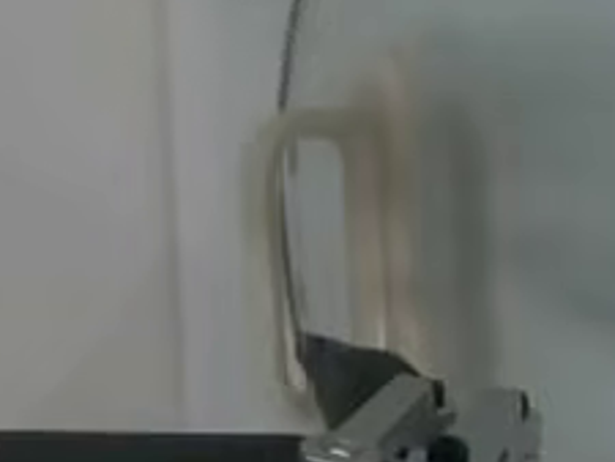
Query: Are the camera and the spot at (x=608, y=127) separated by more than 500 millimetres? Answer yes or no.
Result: no
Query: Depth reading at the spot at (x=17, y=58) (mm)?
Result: About 556 millimetres from the camera.
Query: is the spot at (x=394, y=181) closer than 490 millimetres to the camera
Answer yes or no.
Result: yes
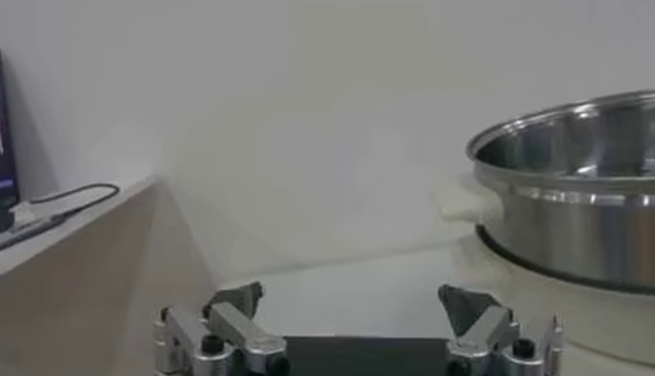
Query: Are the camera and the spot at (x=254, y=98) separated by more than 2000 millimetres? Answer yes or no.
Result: no
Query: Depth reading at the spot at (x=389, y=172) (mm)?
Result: About 726 millimetres from the camera.
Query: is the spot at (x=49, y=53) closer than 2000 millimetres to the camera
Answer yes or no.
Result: yes
